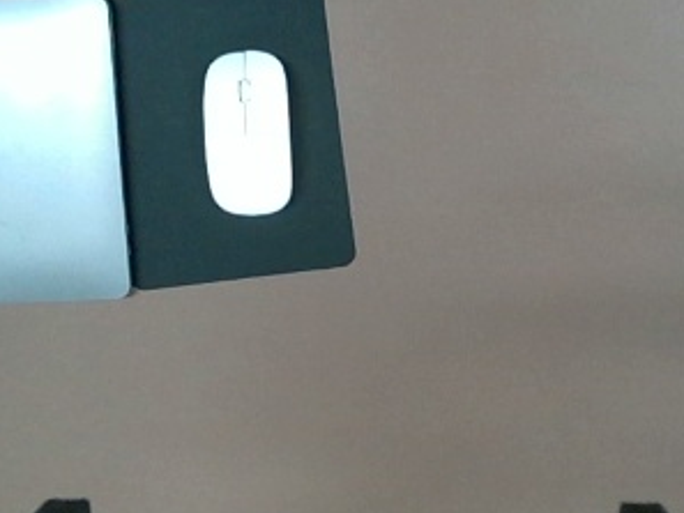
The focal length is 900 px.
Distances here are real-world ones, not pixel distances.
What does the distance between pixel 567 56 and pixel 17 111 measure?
38.2cm

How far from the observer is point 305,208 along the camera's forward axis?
2.089ft

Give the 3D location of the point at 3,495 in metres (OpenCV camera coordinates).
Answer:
(-0.250, 0.177, 0.690)

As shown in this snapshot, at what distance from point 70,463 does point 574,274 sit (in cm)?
39.6

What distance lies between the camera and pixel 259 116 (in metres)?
0.619

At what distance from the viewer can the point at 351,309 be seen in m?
0.651

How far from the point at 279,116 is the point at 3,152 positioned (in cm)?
19.3

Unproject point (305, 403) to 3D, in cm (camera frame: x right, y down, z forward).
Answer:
(-2.6, 10.7, 66.5)

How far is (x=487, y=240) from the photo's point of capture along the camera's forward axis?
0.636 m

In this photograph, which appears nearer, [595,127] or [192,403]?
[595,127]

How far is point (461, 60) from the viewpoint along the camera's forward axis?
24.15 inches

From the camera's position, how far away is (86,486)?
0.685 m

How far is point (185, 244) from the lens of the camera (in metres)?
0.646

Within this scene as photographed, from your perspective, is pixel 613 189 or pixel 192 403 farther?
pixel 192 403

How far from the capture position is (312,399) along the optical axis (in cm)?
66.5

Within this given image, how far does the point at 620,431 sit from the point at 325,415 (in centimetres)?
22.0

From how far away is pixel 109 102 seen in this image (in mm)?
620

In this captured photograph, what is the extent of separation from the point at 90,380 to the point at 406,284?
241mm

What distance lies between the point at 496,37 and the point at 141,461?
40.2cm

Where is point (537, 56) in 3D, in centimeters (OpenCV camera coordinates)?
(13.7, -14.0, 61.0)
